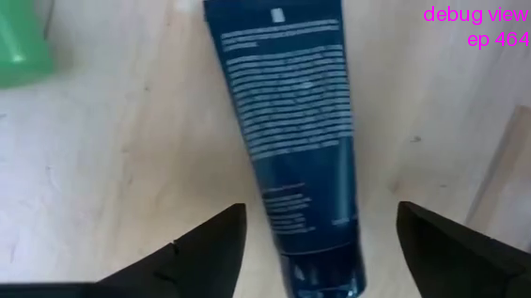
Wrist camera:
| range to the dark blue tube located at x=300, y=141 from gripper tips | 0.033m |
